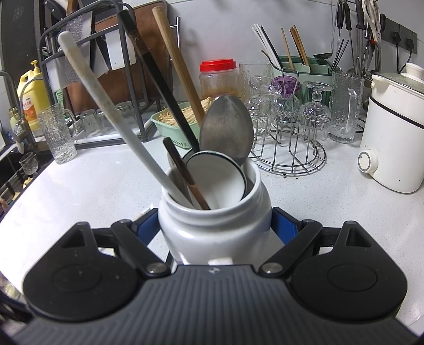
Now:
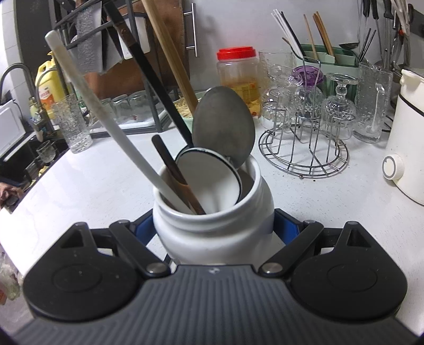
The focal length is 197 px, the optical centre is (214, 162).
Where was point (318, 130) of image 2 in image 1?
[297, 134]
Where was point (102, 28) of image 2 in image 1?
[92, 38]
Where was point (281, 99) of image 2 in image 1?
[261, 107]
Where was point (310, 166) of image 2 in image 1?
[292, 166]
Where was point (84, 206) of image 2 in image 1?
[76, 214]
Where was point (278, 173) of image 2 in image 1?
[262, 173]
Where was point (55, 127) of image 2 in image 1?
[36, 139]
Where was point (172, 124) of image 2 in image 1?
[157, 133]
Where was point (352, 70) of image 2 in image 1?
[326, 78]
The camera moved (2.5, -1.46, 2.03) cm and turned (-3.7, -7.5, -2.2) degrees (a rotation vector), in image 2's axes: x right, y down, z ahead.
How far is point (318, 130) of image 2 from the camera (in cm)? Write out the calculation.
In image 1: (297, 134)
Lens distortion: too large to triangulate
Depth by eye ≈ 34.1 cm
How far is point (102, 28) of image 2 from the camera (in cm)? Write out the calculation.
In image 1: (92, 38)
Lens distortion: too large to triangulate
Depth by eye ≈ 31.3 cm
